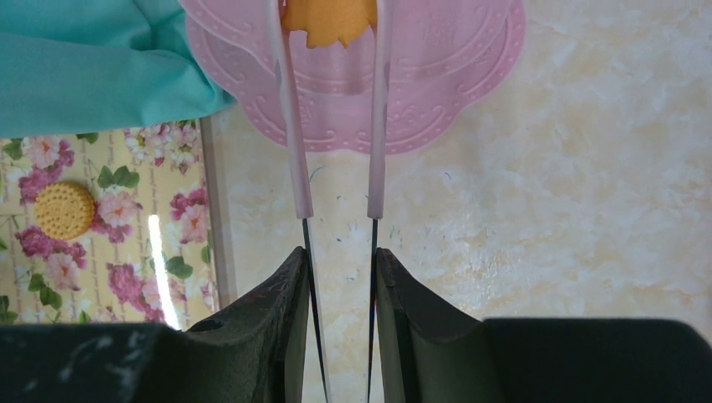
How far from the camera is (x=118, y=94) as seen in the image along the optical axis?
0.767ft

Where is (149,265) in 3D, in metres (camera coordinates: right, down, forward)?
(-0.176, 0.053, 0.306)

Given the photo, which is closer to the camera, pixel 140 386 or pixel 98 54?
pixel 140 386

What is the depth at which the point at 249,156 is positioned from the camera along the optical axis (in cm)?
30.1

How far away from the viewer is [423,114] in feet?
0.922

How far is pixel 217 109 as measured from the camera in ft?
0.937

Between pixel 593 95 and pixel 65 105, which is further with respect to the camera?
pixel 593 95

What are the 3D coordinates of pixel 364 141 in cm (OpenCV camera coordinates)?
(0.7, -4.9, 28.7)

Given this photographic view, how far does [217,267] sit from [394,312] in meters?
0.260

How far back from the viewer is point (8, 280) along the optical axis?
1.036ft

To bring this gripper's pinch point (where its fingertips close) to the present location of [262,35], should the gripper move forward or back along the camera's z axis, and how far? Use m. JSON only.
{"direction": "forward", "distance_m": 0.024}

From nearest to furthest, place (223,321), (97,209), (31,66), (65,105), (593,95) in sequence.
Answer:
(223,321)
(31,66)
(65,105)
(593,95)
(97,209)

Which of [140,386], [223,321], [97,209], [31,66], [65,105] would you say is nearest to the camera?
[140,386]

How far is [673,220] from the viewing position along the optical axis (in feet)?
0.943

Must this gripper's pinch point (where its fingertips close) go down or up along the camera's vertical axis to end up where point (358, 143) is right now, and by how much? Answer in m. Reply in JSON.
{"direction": "up", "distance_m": 0.069}

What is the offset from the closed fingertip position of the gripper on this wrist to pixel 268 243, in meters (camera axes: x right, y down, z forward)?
(-0.070, 0.013, 0.156)

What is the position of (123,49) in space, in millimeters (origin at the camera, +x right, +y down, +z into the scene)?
(-151, -100, 232)

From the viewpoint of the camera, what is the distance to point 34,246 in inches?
12.25

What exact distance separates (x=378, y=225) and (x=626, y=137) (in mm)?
210

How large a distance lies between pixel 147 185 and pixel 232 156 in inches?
2.97

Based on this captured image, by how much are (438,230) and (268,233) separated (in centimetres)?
14.1

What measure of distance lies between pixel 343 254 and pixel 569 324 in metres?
0.272

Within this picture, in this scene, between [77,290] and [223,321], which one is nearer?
[223,321]

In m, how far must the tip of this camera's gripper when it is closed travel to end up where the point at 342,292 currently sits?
0.165

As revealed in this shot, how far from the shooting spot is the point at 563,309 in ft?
0.972

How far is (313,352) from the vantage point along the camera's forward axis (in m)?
0.309

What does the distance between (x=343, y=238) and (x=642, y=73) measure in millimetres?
270
